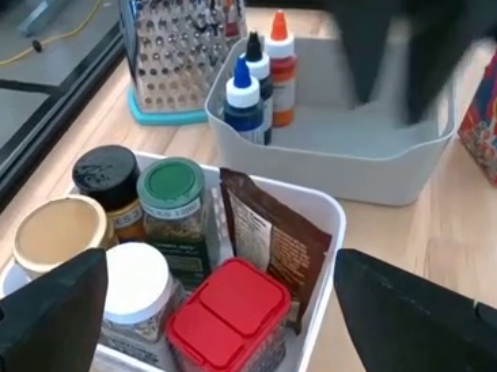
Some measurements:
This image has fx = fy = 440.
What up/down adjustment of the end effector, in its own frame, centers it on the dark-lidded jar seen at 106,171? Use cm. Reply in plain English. The up/down move of the end effector in its own frame that lines it up with the dark-lidded jar seen at 106,171 is 3.0 centimeters down.
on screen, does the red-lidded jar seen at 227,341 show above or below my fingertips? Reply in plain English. The red-lidded jar seen at 227,341 appears below the fingertips in the picture.
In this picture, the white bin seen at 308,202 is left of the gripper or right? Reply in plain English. In the photo, the white bin seen at 308,202 is found to the right of the gripper.
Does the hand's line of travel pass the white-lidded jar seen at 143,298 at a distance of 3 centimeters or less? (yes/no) No
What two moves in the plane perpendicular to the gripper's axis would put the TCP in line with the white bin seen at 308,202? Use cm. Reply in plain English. To line the gripper up with the white bin seen at 308,202 in its own frame, it should move 7.2 centimeters to the right and 4.9 centimeters down.
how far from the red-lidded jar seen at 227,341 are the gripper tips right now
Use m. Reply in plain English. The distance separating the red-lidded jar seen at 227,341 from the fingertips is 0.138 meters.
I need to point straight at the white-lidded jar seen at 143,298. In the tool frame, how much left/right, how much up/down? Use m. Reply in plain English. The alignment correction needed for the white-lidded jar seen at 143,298 in the gripper's own frame is 0.032 meters to the left and 0.074 meters down.
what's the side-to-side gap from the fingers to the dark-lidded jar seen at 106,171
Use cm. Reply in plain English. The left/right displacement of the dark-lidded jar seen at 106,171 relative to the tool tip is 6.3 centimeters to the left.
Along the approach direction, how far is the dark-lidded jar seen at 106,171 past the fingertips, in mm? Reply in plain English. Projected onto the approach axis, the distance from the fingertips to the dark-lidded jar seen at 106,171 comes to 186 millimeters.
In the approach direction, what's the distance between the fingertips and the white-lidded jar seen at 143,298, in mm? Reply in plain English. The gripper's remaining advance to be level with the white-lidded jar seen at 143,298 is 102 millimeters.
